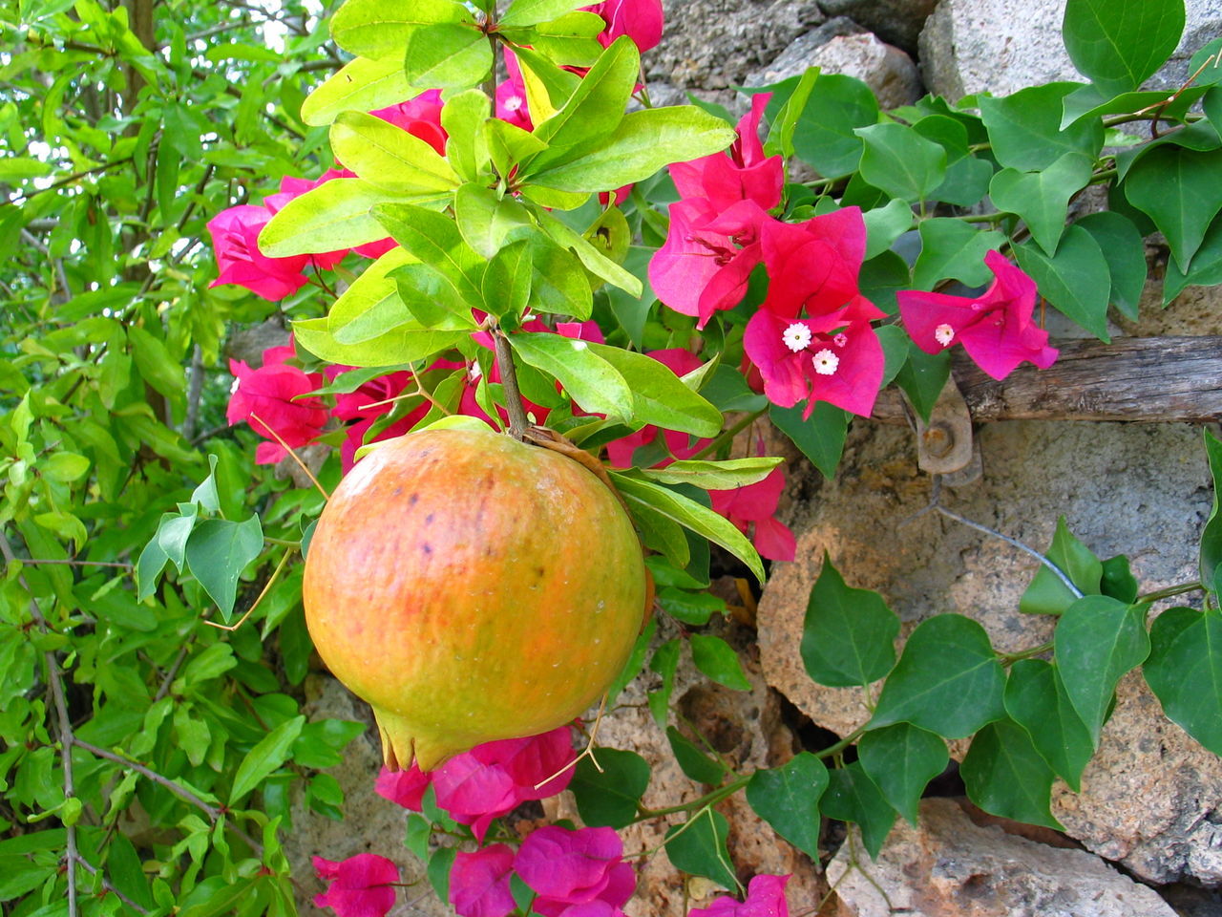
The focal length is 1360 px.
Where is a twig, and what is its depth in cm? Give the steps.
Pixel: (173, 787)
Opposite edges: (74, 738), (261, 843)
Apparent span = √((261 − 74)² + (843 − 738)²) = 214 px
Actual span ≈ 8.2 cm
Depth = focal length × actual span ÷ apparent span = 1360 × 8.2 ÷ 214 = 52.1 cm
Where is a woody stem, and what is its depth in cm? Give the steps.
Pixel: (510, 385)
Opposite edges: (497, 328), (520, 440)
Apparent span = √((520 − 497)² + (440 − 328)²) = 114 px
Actual span ≈ 2.8 cm
Depth = focal length × actual span ÷ apparent span = 1360 × 2.8 ÷ 114 = 33.4 cm
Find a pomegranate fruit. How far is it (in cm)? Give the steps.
Pixel: (472, 590)
Opposite edges: (305, 610), (645, 571)
Apparent span = √((645 − 305)² + (610 − 571)²) = 342 px
Actual span ≈ 7.7 cm
Depth = focal length × actual span ÷ apparent span = 1360 × 7.7 ÷ 342 = 30.6 cm
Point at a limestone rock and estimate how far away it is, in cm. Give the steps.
Pixel: (850, 62)
Opposite edges: (748, 76), (919, 76)
Apparent span = 919 − 748 = 171 px
Actual span ≈ 6.8 cm
Depth = focal length × actual span ÷ apparent span = 1360 × 6.8 ÷ 171 = 54.1 cm
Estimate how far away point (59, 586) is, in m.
0.558
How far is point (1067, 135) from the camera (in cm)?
41.4
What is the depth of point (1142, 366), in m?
0.415
